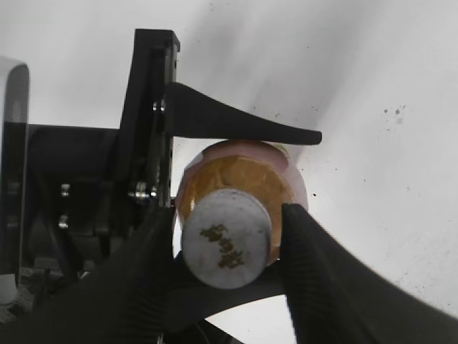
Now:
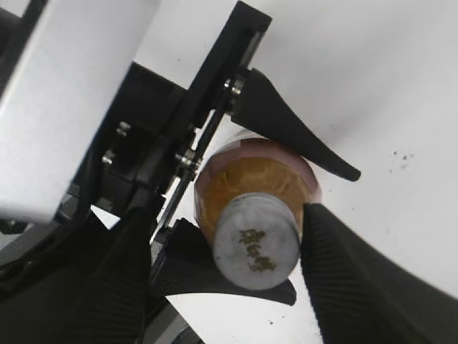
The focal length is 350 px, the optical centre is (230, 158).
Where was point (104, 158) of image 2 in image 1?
[60, 224]
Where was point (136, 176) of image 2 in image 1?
[95, 229]
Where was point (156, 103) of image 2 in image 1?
[92, 152]
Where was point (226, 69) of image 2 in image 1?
[153, 93]
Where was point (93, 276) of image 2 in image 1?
on the gripper
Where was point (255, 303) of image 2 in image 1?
hidden
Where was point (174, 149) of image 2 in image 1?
[124, 189]
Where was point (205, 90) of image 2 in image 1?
[136, 121]
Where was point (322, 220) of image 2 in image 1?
on the gripper
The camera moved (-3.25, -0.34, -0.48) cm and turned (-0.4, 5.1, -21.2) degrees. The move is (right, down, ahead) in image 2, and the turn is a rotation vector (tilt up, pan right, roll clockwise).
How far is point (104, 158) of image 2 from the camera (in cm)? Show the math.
Same point in image 1: (60, 224)
Lens distortion: small
Corrected for the turn = (60, 224) rotated by (0.4, -5.1, 21.2) degrees = (8, 150)
Shift in x = 8 - 104 = -96 px
Pixels from centre = 8 - 230 = -222 px
Depth = (focal length * move right - pixels from centre * move ahead) / shift = (350 * (-3.25) - (-222) * (-0.48)) / (-96) = (-1137.5 - 106.56) / (-96) = -1244.06 / (-96) = 13.0 cm
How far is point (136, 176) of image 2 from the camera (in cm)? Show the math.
Same point in image 1: (95, 229)
Lens distortion: small
Corrected for the turn = (95, 229) rotated by (0.4, -5.1, 21.2) degrees = (42, 168)
Shift in x = 42 - 136 = -94 px
Pixels from centre = 42 - 230 = -188 px
Depth = (focal length * move right - pixels from centre * move ahead) / shift = (350 * (-3.25) - (-188) * (-0.48)) / (-94) = (-1137.5 - 90.24) / (-94) = -1227.74 / (-94) = 13.1 cm
